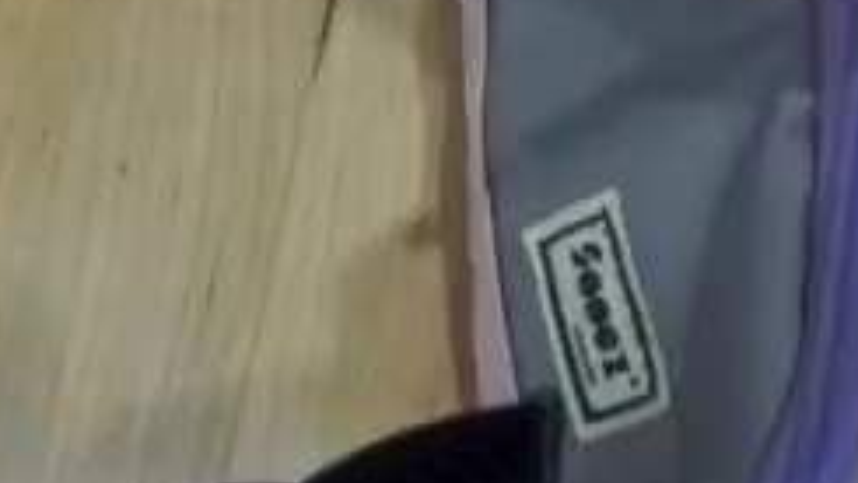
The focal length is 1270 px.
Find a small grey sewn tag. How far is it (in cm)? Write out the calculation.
Position in the image: (611, 358)
Endpoints: (566, 209), (626, 425)
Apparent size = sqrt((626 - 566)^2 + (425 - 209)^2) = 224 px
Physical size: about 4.1 cm
Depth = focal length * physical size / apparent size = 1270 * 4.1 / 224 = 23.2 cm
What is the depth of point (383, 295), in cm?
27.1
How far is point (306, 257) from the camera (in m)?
0.27
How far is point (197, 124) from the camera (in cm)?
27.2
